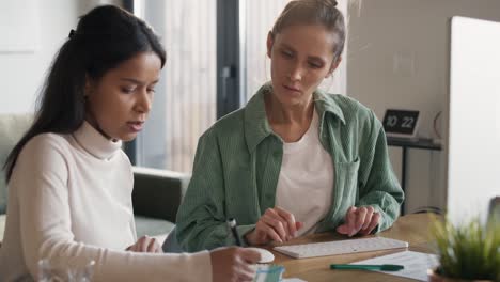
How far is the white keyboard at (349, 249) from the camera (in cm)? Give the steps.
Opposite edges: (280, 253), (404, 241)
Physical size ≈ 27.5 cm
Apparent size = √((404 - 280)² + (253 - 241)²) = 125 px
Focal length ≈ 1030 px
Depth = focal length · physical size / apparent size = 1030 · 27.5 / 125 = 226.6 cm
